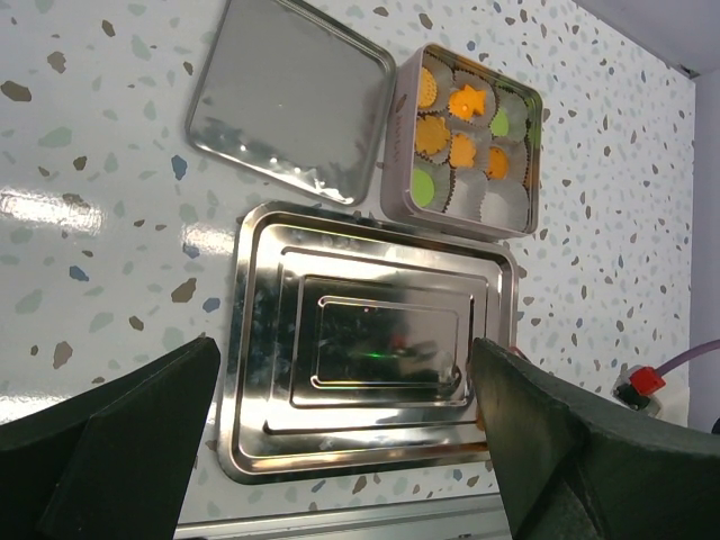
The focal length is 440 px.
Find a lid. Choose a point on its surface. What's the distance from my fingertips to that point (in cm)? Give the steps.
Where the fingertips would meet: pixel (342, 346), depth ≈ 14.8 cm
Lid: pixel (294, 96), depth ≈ 43.5 cm
Forward = object depth − fingertip depth = 43.5 − 14.8 = 28.7 cm
Right of the fingertips ≈ -6.5 cm
Down from the fingertips ≈ -20.1 cm
Total distance = √(forward² + right² + down²) = √(28.7² + (-6.5)² + (-20.1)²) = 35.6 cm
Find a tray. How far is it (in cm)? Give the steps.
Position in the image: (358, 315)
Opposite edges: (357, 469), (382, 224)
Size in pixels = √((382 − 357)² + (469 − 224)²) = 246 px
True size ≈ 25.1 cm
Distance from the camera = focal length × true size / size in pixels = 440 × 25.1 / 246 = 44.9 cm
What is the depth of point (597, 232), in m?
0.65
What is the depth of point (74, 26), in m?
0.35
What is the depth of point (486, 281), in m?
0.54
